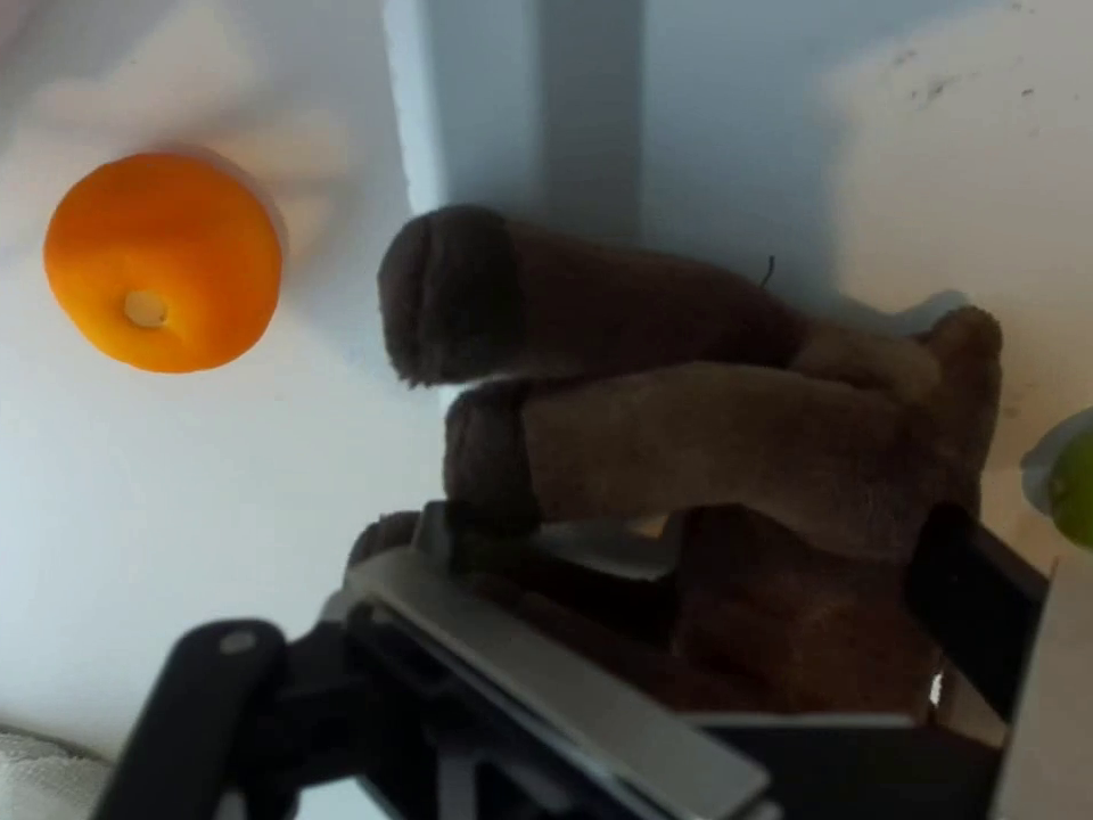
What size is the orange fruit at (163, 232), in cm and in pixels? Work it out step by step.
True size ≈ 7.7 cm
Edges: (163, 148), (163, 372)
Apparent size = 372 - 148 = 224 px
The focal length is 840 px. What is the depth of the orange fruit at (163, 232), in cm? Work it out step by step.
Distance from the camera = focal length * true size / apparent size = 840 * 7.7 / 224 = 28.9 cm
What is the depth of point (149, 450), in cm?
36.6
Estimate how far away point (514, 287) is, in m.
0.13
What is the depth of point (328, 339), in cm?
33.4
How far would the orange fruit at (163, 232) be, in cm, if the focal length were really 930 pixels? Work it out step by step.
Distance from the camera = focal length * true size / apparent size = 930 * 7.7 / 224 = 32.0 cm
